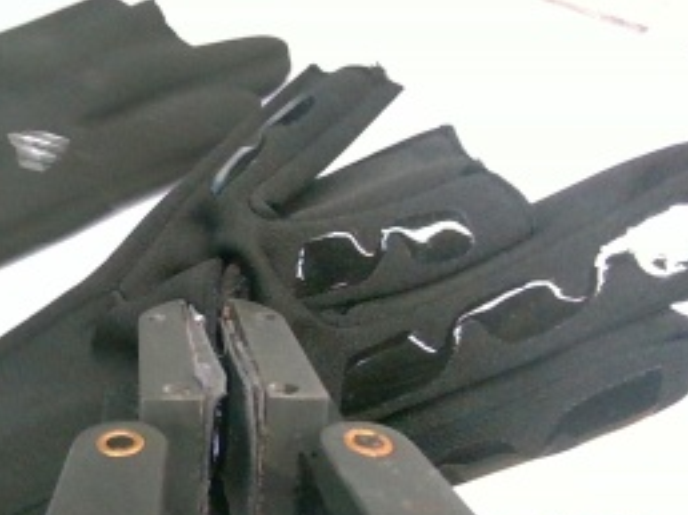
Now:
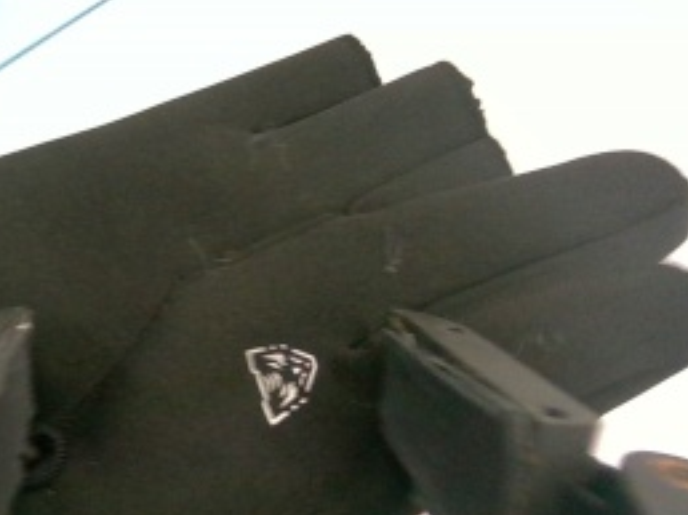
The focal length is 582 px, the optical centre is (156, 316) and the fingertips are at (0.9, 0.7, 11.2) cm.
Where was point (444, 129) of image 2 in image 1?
[143, 24]
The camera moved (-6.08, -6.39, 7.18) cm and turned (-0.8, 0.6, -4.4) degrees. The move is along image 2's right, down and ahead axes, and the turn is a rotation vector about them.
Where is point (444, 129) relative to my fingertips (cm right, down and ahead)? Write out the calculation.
Same point in image 1: (143, 24)
Lens distortion: small
Corrected for the turn = (143, 24) rotated by (0.8, -0.6, 4.4) degrees = (160, 13)
Shift in x = 160 - 444 = -284 px
Pixels from centre = 160 - 156 = 4 px
Depth = (focal length * move right - pixels from centre * move ahead) / shift = (582 * (-6.08) - 4 * 7.18) / (-284) = (-3538.56 - 28.72) / (-284) = -3567.28 / (-284) = 12.6 cm
Right of the camera = (x - centre x) * depth / focal length = (444 - 156) * 12.6 / 582 = 6.2 cm
Down from the camera = (y - centre y) * depth / focal length = (129 - 316) * 12.6 / 582 = -4.0 cm
Offset = (right, down, depth) - fingertips = (6.2, -4.0, 12.6) - (0.9, 0.7, 11.2) = (5.3, -4.7, 1.4) cm
Is that point where the fingertips would close? no
